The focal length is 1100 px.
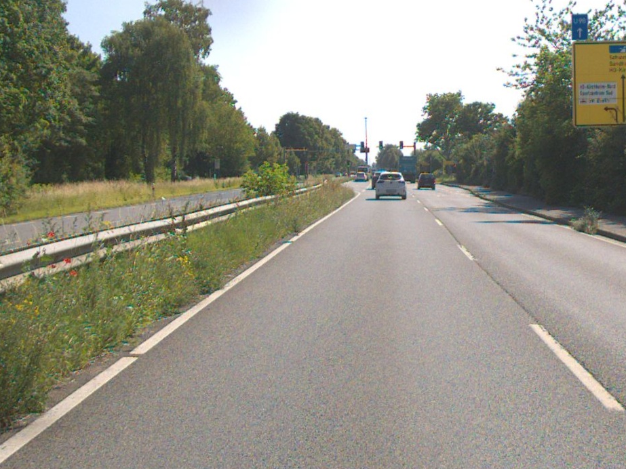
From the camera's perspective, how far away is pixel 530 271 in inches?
662

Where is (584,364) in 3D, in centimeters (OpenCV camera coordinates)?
(220, 100, 877)

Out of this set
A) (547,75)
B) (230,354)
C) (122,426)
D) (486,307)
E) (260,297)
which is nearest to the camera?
(122,426)

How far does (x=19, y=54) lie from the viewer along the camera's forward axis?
45655 mm

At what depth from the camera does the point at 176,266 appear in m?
12.8

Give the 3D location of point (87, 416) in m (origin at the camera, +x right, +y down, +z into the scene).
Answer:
(-1.40, 1.08, 7.09)

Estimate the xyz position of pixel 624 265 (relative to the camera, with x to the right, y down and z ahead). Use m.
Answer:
(5.28, 0.50, 18.25)

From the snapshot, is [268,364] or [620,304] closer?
[268,364]

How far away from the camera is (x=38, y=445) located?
638cm

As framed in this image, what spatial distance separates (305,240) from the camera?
2462 cm

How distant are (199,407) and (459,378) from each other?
1996 mm

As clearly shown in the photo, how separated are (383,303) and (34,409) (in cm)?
646

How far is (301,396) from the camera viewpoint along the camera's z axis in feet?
25.1

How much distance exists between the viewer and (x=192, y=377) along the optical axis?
8400mm

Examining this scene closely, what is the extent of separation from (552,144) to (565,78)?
346 cm

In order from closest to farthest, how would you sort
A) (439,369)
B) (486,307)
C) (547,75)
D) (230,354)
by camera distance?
(439,369), (230,354), (486,307), (547,75)

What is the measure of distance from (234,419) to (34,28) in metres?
43.2

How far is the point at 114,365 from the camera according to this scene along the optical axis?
8.80 m

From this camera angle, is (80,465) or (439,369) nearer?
(80,465)

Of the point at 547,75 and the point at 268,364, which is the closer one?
the point at 268,364

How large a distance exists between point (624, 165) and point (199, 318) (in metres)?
28.3

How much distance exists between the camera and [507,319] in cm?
1133

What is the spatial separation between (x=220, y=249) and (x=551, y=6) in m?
39.6
